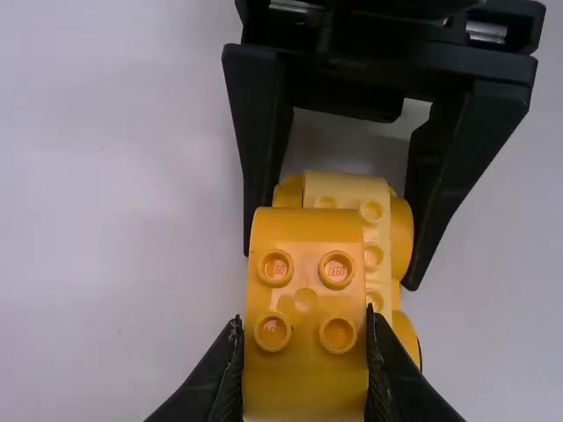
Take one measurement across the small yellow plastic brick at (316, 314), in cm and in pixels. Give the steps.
Real size ≈ 3.2 cm
Endpoints: (245, 314), (365, 314)
Apparent size = 365 − 245 = 120 px
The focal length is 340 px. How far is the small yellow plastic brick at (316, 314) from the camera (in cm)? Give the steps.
Distance = focal length × real size / apparent size = 340 × 3.2 / 120 = 9.1 cm
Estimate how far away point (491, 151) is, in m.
0.115
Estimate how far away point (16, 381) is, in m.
0.132
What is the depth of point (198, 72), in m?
0.194
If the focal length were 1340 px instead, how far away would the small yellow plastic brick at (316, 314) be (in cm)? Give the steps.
Distance = focal length × real size / apparent size = 1340 × 3.2 / 120 = 35.7 cm
